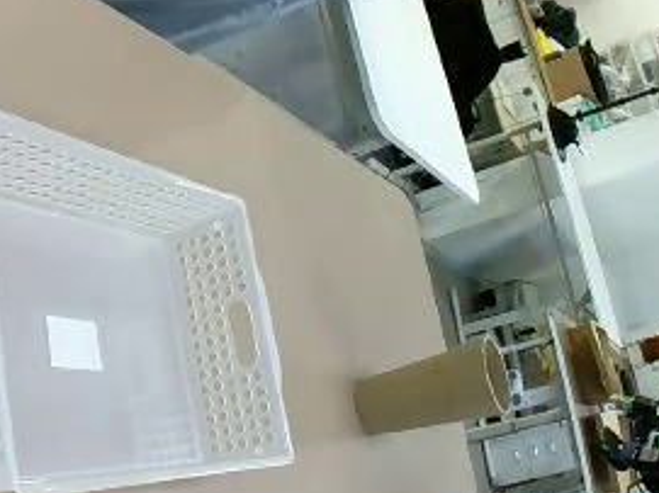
### Could you estimate how far the basket at [98, 307] is from the camera? Answer in meters. Digits only.
0.61

### From the camera, how far is the spot at [431, 389]? Answer in meters. Digits only.
0.94

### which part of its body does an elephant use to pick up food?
an elephant picks up food with its trunk.

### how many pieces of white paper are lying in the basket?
just one

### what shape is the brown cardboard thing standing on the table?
it's a hollow cylinder, like a tube.

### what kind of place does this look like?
it looks like a cluttered indoor workspace or lab with a table and shelves.

### The spot at [431, 389] is how far from the surface at [575, 95]? Answer in meters. Digits only.
3.87

### What depth would a depth sensor at the camera report for the surface at [594, 377]? Answer in meters. Digits only.
2.53

